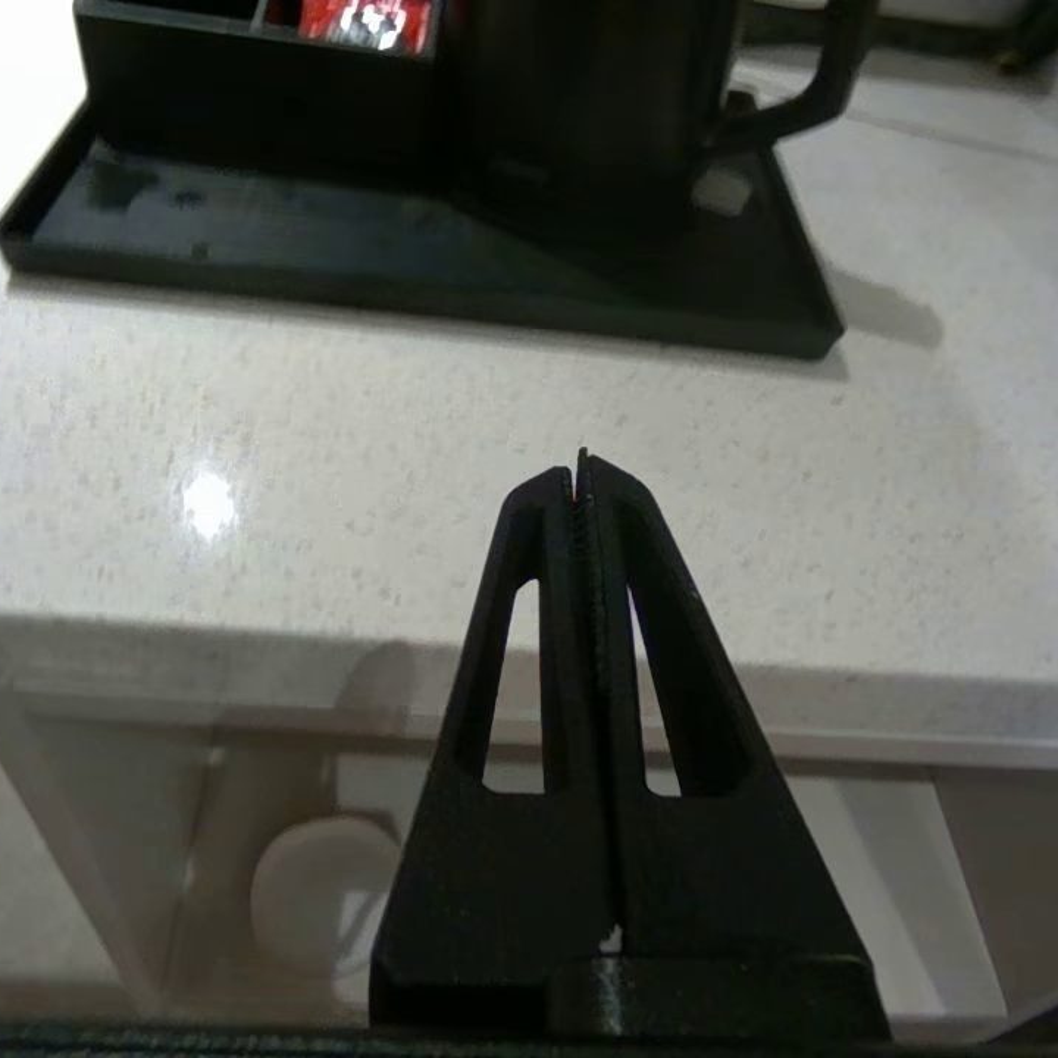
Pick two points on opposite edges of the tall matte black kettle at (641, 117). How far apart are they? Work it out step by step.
Actual span ≈ 16.7 cm
Edge pixels: (453, 117), (832, 117)
Span in pixels = 832 - 453 = 379 px
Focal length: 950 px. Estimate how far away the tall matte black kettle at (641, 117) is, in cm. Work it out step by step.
Distance from the camera = focal length · actual span / span in pixels = 950 · 16.7 / 379 = 41.9 cm
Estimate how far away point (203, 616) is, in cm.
27.8
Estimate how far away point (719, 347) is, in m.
0.398
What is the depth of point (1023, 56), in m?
0.680
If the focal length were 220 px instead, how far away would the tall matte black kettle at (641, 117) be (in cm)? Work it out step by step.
Distance from the camera = focal length · actual span / span in pixels = 220 · 16.7 / 379 = 9.7 cm
